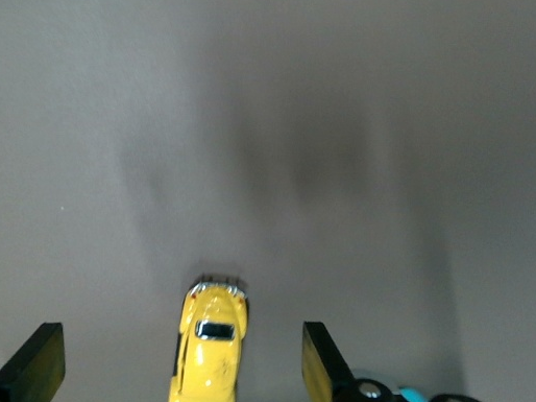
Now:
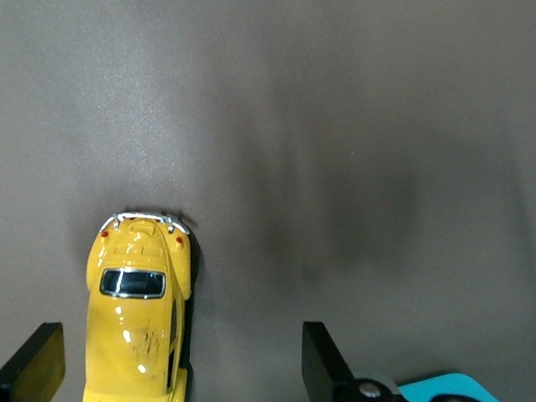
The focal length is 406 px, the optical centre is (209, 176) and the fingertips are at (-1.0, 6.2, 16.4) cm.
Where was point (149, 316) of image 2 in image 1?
[226, 351]
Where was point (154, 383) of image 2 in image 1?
[225, 392]
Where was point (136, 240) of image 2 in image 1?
[214, 302]
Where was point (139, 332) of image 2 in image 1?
[219, 361]
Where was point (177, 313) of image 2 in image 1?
[238, 348]
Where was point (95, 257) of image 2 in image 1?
[191, 310]
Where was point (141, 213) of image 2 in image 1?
[215, 278]
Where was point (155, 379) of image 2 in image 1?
[226, 390]
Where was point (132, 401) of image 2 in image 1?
out of view
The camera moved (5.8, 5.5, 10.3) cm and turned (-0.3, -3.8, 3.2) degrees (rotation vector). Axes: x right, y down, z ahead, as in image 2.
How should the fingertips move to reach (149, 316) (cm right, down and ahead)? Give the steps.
Same point in image 1: (226, 351)
Lens distortion: small
Without the rotation = (226, 351) rotated by (0.3, 3.8, -3.2) degrees = (263, 348)
Parallax in x = 263 - 149 = 114 px
Pixels from centre = 263 - 209 = 54 px
Depth = (focal length * move right - pixels from centre * move ahead) / parallax = (406 * 5.8 - 54 * 10.3) / 114 = (2354.8 - 556.2) / 114 = 1798.6 / 114 = 15.8 cm
Right of the camera = (x - centre x) * depth / focal length = (149 - 209) * 15.8 / 406 = -2.3 cm
Down from the camera = (y - centre y) * depth / focal length = (316 - 176) * 15.8 / 406 = 5.4 cm
Offset = (right, down, depth) - fingertips = (-2.3, 5.4, 15.8) - (-1.0, 6.2, 16.4) = (-1.3, -0.8, -0.6) cm
If I closed now, would that point be between the fingertips? yes
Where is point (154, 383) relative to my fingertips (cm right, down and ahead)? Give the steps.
Same point in image 1: (225, 392)
Lens distortion: small
Without the rotation = (225, 392) rotated by (0.3, 3.8, -3.2) degrees = (264, 389)
Parallax in x = 264 - 154 = 110 px
Pixels from centre = 264 - 209 = 55 px
Depth = (focal length * move right - pixels from centre * move ahead) / parallax = (406 * 5.8 - 55 * 10.3) / 110 = (2354.8 - 566.5) / 110 = 1788.3 / 110 = 16.3 cm
Right of the camera = (x - centre x) * depth / focal length = (154 - 209) * 16.3 / 406 = -2.2 cm
Down from the camera = (y - centre y) * depth / focal length = (383 - 176) * 16.3 / 406 = 8.3 cm
Offset = (right, down, depth) - fingertips = (-2.2, 8.3, 16.3) - (-1.0, 6.2, 16.4) = (-1.2, 2.1, -0.1) cm
If I closed now, would that point be between the fingertips? no
